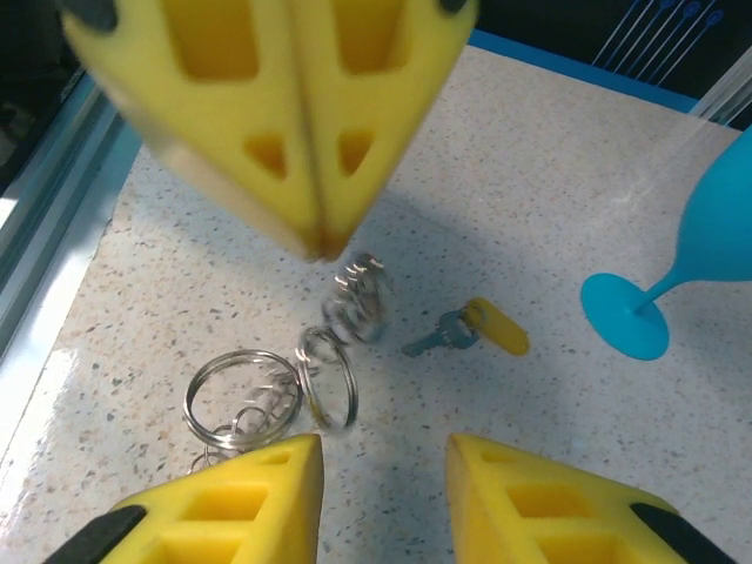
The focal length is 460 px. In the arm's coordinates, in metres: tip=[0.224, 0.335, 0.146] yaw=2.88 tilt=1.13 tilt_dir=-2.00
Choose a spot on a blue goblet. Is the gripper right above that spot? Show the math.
Blue goblet: pixel (682, 260)
Where the gripper would land: (284, 547)
Gap right in the image ≈ 0.218 m
Gap up in the image ≈ 0.156 m
Image right, in the arm's axes = (cos(yaw), sin(yaw)) = (cos(2.88), sin(2.88)) = (-0.966, 0.259)
Image up, in the arm's axes = (-sin(yaw), cos(yaw)) = (-0.259, -0.966)
Move = gap right × image right + gap up × image up = 0.218 × (-0.966, 0.259) + 0.156 × (-0.259, -0.966) = (-0.251, -0.094) m
Goal = tip + move = (0.224, 0.335) + (-0.251, -0.094) = (-0.027, 0.241) m
Length of the move = √((-0.251)² + (-0.094)²) = 0.268 m
Lined up (within 0.02 m)? 0.268 ≥ 0.02, so no
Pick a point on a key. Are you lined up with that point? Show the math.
Key: pixel (470, 333)
Where the gripper would land: (284, 547)
Gap right in the image ≈ 0.102 m
Gap up in the image ≈ 0.122 m
Image right, in the arm's axes = (cos(yaw), sin(yaw)) = (cos(2.88), sin(2.88)) = (-0.966, 0.259)
Image up, in the arm's axes = (-sin(yaw), cos(yaw)) = (-0.259, -0.966)
Move = gap right × image right + gap up × image up = 0.102 × (-0.966, 0.259) + 0.122 × (-0.259, -0.966) = (-0.130, -0.091) m
Goal = tip + move = (0.224, 0.335) + (-0.130, -0.091) = (0.094, 0.244) m
Length of the move = √((-0.130)² + (-0.091)²) = 0.159 m
Lined up (within 0.02 m)? 0.159 ≥ 0.02, so no
